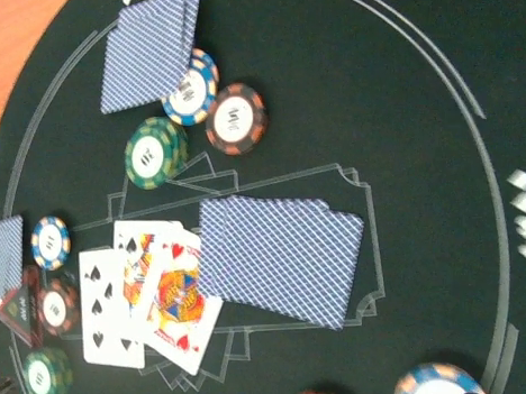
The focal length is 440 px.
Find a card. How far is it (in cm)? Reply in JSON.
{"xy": [181, 315], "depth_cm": 29.5}
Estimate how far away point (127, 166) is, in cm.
29.9
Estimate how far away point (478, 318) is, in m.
0.206
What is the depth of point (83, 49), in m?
0.345
